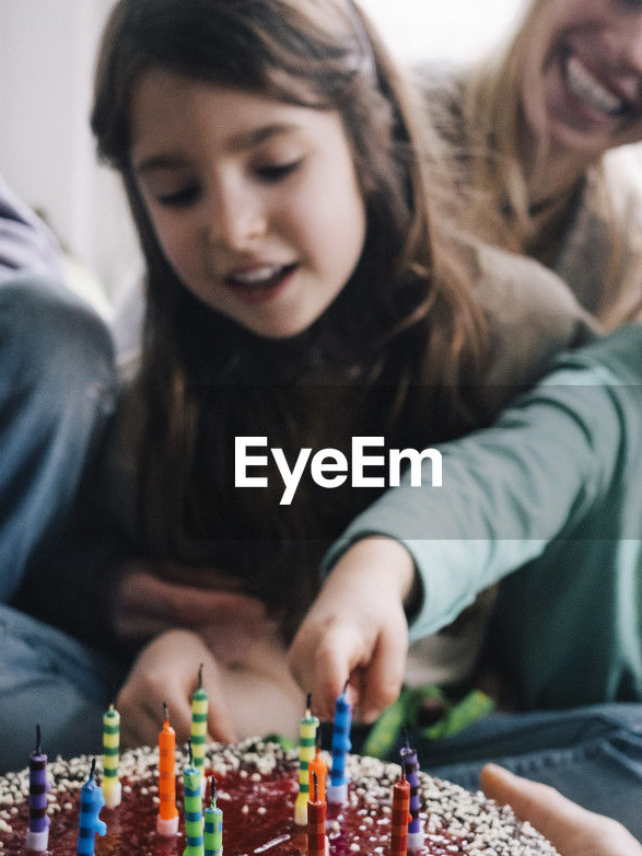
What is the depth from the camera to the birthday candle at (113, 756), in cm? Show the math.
Edge pixels: (111, 705), (111, 808)
Physical size parallel to the image plane ~ 7.0 cm
Size in the image = 808 - 705 = 103 px
Focal length ~ 1260 px
Depth = focal length * physical size / size in the image = 1260 * 7.0 / 103 = 85.6 cm
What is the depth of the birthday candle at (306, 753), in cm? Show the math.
Edge pixels: (310, 698), (298, 825)
Physical size parallel to the image plane ~ 8.8 cm
Size in the image = sqrt((310 - 298)**2 + (825 - 698)**2) = 128 px
Depth = focal length * physical size / size in the image = 1260 * 8.8 / 128 = 86.6 cm
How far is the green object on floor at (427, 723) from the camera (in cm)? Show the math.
Edge pixels: (363, 745), (493, 700)
Physical size parallel to the image plane ~ 12.5 cm
Size in the image = sqrt((493 - 363)**2 + (745 - 700)**2) = 138 px
Depth = focal length * physical size / size in the image = 1260 * 12.5 / 138 = 114.1 cm
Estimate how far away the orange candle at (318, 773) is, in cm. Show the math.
Edge pixels: (318, 740), (319, 800)
Physical size parallel to the image plane ~ 3.9 cm
Size in the image = sqrt((319 - 318)**2 + (800 - 740)**2) = 60 px
Depth = focal length * physical size / size in the image = 1260 * 3.9 / 60 = 81.9 cm
